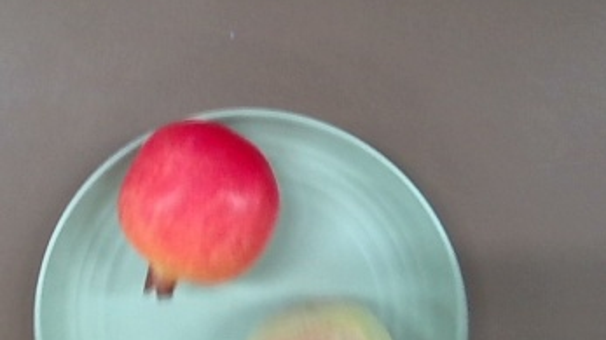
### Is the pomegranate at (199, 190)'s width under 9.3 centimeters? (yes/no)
Yes.

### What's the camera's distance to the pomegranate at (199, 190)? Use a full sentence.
The picture puts the pomegranate at (199, 190) at a depth of 30.0 centimeters.

